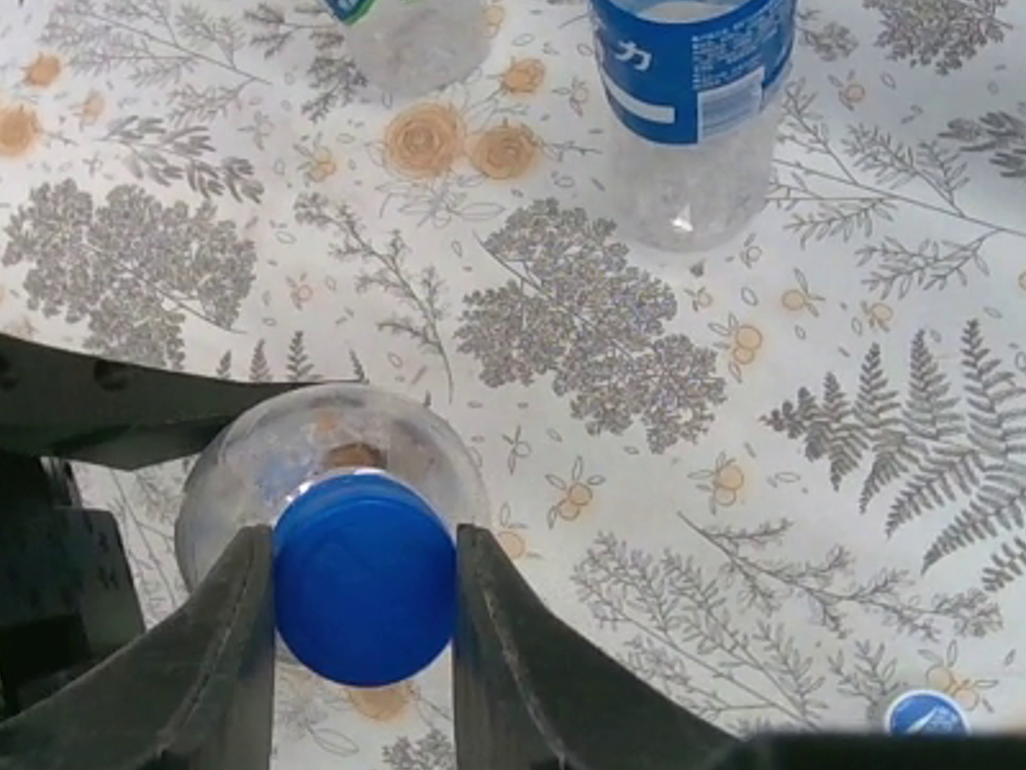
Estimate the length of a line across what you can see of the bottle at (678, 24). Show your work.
Real span ≈ 5.9 cm
Opposite edges: (593, 24), (793, 24)
Apparent span = 793 − 593 = 200 px
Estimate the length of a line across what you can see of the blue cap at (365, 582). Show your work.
Real span ≈ 3.1 cm
Opposite edges: (365, 476), (365, 686)
Apparent span = 686 − 476 = 210 px
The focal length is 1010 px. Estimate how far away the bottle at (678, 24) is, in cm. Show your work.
Depth = focal length × real span / apparent span = 1010 × 5.9 / 200 = 29.8 cm
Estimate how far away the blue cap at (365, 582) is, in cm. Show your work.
Depth = focal length × real span / apparent span = 1010 × 3.1 / 210 = 14.9 cm
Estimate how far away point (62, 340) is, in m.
0.521
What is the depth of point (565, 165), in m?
0.462
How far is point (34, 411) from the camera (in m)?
0.211
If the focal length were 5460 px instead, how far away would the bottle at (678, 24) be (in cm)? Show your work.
Depth = focal length × real span / apparent span = 5460 × 5.9 / 200 = 161.1 cm
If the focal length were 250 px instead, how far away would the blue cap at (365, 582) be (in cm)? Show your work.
Depth = focal length × real span / apparent span = 250 × 3.1 / 210 = 3.7 cm
